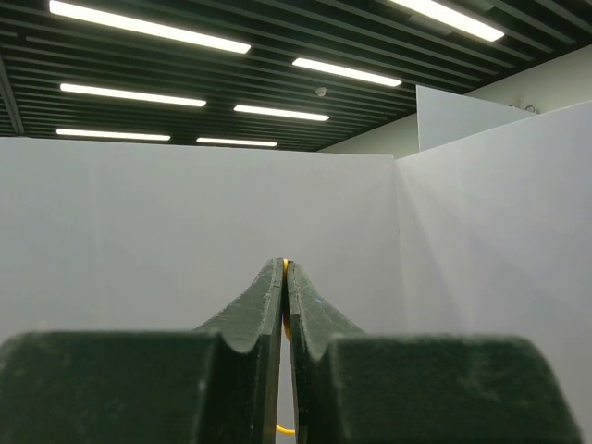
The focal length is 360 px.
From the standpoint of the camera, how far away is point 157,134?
4080 millimetres

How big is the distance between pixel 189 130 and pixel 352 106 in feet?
6.227

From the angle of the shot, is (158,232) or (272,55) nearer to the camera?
(158,232)

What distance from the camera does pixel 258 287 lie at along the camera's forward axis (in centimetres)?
10.9

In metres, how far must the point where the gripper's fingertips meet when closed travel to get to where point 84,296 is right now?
0.642

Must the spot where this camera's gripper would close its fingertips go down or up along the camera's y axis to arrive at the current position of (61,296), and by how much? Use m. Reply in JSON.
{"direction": "down", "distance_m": 0.109}

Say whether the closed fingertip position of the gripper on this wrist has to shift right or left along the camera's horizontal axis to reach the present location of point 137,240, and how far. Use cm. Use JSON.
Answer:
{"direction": "left", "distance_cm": 29.8}

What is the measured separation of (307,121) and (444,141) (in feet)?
10.372

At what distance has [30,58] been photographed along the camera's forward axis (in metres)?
2.369

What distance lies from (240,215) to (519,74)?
12.763 feet

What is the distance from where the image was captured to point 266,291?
105 millimetres

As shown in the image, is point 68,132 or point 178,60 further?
point 68,132

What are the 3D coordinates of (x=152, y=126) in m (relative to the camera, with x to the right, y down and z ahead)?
(-1.499, -1.088, 3.965)

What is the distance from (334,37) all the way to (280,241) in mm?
2171

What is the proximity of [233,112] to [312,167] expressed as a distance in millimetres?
3135

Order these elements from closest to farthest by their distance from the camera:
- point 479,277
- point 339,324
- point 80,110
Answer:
point 339,324 < point 479,277 < point 80,110

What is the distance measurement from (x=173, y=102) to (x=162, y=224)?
2.947 m

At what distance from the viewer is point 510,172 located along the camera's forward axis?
771 millimetres

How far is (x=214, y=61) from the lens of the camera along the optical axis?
271.5cm

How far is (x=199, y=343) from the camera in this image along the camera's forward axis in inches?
1.30

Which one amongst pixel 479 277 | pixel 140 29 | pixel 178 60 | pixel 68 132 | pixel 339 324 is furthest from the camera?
pixel 68 132

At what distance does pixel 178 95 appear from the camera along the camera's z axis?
3.254m

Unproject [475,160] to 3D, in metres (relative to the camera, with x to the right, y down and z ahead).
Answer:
(0.439, -0.152, 0.845)

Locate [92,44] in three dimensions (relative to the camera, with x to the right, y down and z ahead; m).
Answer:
(-1.257, -1.153, 2.291)

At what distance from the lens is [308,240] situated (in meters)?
0.926

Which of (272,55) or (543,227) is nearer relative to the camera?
(543,227)

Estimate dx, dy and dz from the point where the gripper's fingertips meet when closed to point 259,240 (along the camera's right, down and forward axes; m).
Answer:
(-0.067, 0.016, 0.706)
